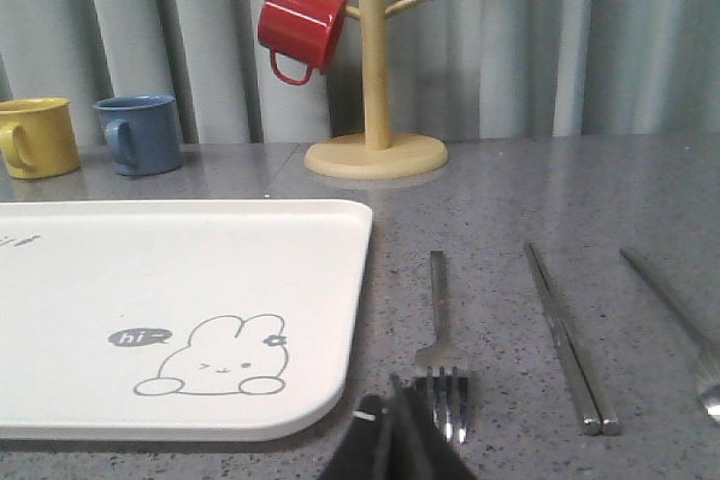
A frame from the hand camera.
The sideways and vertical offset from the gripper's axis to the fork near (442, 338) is 0.03m right and 0.06m down.
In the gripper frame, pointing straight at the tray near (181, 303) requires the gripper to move down.
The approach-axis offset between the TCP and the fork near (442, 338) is 0.16m.
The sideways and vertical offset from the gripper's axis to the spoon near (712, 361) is 0.15m right and 0.06m down.
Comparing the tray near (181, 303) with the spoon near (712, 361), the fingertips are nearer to the spoon.
